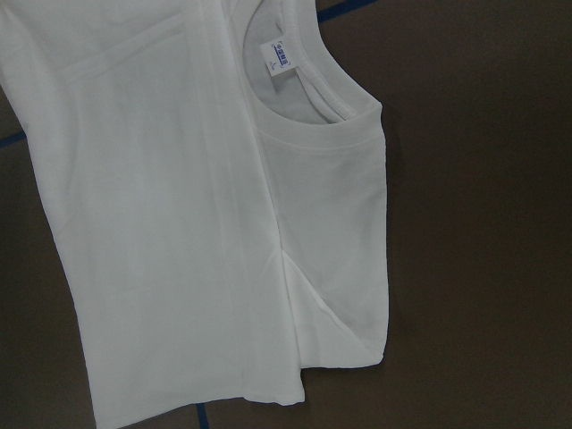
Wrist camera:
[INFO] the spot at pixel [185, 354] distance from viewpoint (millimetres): 395
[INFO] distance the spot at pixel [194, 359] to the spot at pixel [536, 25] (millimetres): 393
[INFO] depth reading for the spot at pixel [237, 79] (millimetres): 372
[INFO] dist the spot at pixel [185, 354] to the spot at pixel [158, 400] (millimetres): 60
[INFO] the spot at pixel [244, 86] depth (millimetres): 369
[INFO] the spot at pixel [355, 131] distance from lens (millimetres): 333
